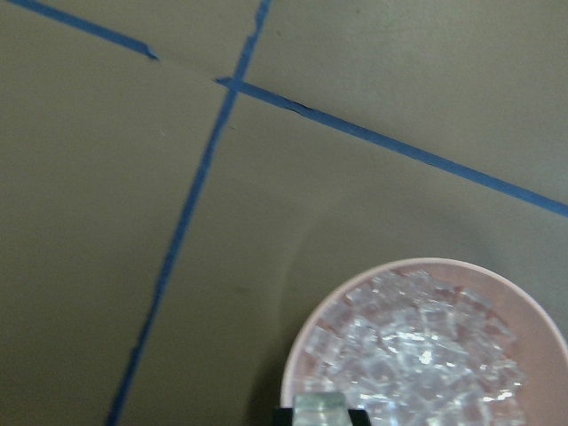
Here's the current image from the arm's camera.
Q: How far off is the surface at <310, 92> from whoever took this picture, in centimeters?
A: 37.4 centimeters.
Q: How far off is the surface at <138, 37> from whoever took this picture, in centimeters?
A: 37.4 centimeters.
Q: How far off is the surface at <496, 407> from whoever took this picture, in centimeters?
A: 32.0 centimeters.
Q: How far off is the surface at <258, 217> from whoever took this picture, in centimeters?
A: 37.3 centimeters.
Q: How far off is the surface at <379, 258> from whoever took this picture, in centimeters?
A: 37.2 centimeters.
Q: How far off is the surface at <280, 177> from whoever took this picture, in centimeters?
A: 37.3 centimeters.
